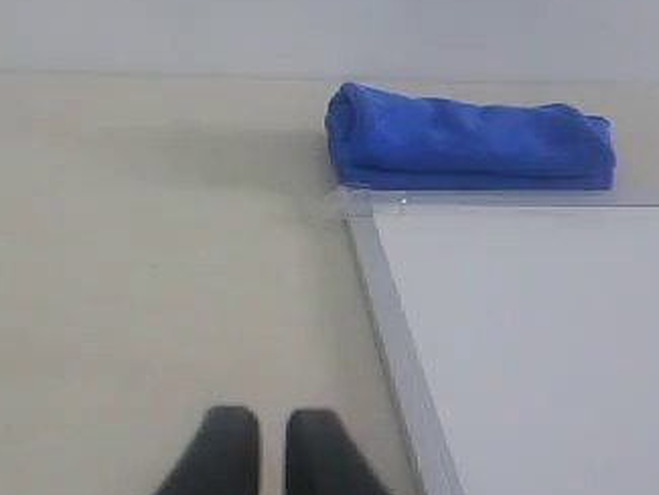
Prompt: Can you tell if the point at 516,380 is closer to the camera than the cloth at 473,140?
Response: yes

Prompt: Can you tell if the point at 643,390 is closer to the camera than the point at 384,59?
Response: yes

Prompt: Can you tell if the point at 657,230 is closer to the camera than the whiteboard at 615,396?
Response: no

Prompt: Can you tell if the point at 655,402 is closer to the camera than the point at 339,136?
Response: yes

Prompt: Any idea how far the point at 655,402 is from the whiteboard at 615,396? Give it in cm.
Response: approximately 1.6 cm

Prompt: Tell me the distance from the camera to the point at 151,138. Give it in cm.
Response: approximately 60.3 cm

